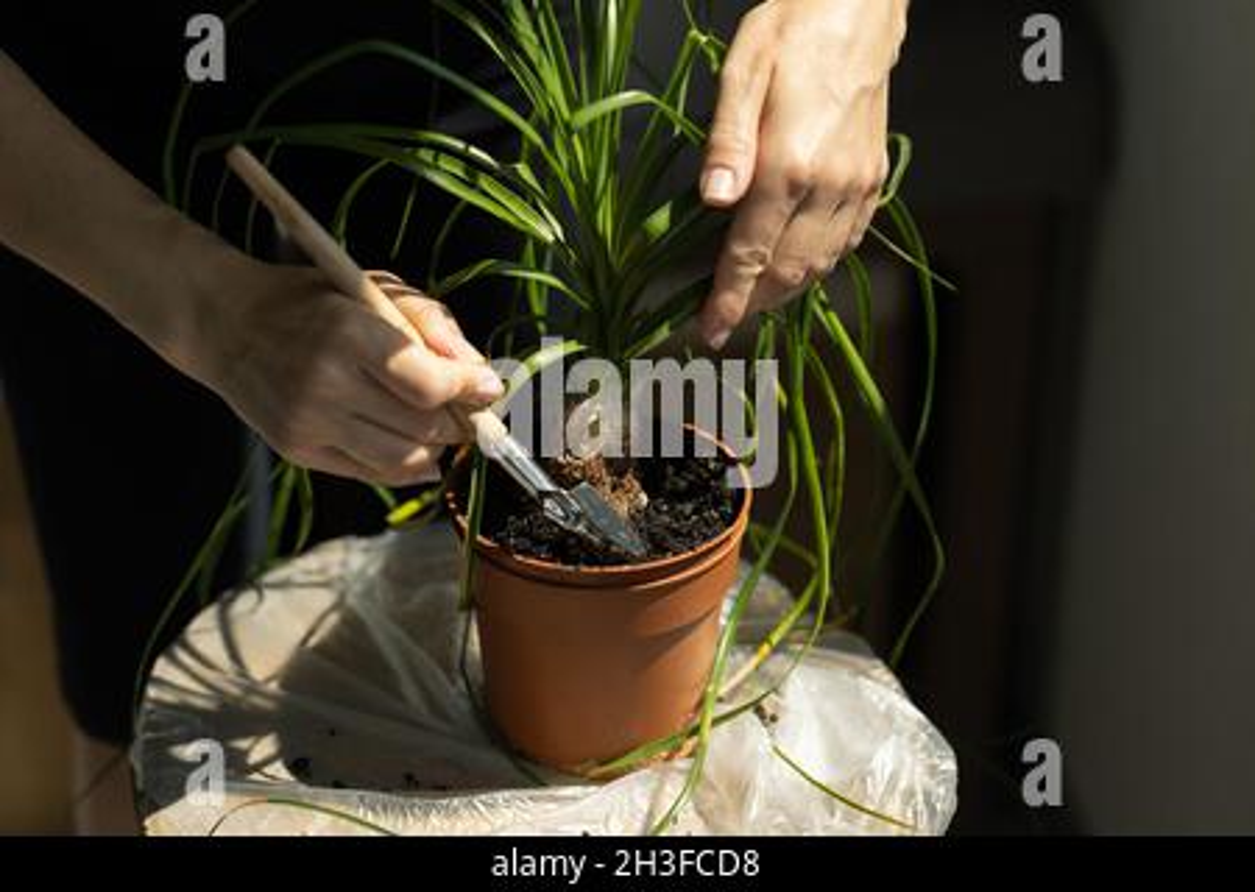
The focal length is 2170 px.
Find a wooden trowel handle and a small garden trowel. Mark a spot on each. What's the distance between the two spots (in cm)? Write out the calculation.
Wooden trowel handle: at (347, 277), depth ~ 87.6 cm
Small garden trowel: at (483, 425), depth ~ 91.4 cm
Gap across the image ~ 7.9 cm
Depth gap = 91.4 - 87.6 = 3.8 cm
Distance = sqrt(gap across the image**2 + depth gap**2) = sqrt(7.9**2 + 3.8**2) = 8.8 cm
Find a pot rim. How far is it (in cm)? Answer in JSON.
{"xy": [612, 567], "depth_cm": 94.0}
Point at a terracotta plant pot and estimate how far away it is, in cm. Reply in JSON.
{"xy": [598, 645], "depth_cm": 96.8}
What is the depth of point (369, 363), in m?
0.879
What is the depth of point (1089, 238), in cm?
125.4
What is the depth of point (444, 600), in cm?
113.9
